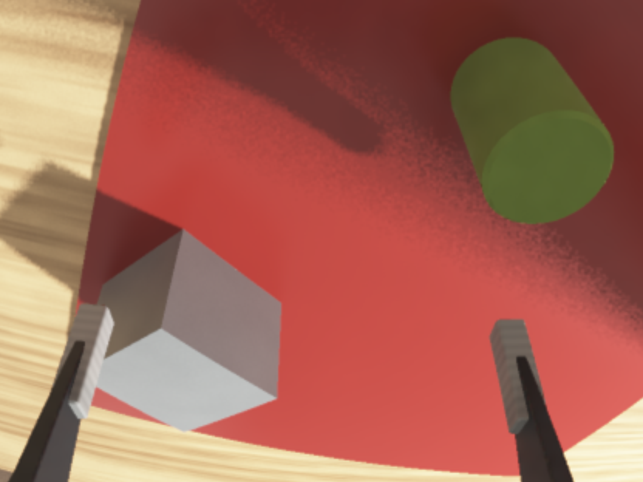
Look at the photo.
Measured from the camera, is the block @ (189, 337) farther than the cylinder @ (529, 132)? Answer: Yes
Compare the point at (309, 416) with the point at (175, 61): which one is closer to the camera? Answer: point at (175, 61)
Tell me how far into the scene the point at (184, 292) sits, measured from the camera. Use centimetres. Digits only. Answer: 15.7
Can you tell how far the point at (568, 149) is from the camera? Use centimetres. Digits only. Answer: 10.7
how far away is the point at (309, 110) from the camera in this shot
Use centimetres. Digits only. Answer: 14.1
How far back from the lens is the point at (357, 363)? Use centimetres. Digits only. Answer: 22.4
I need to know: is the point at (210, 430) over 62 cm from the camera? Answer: No
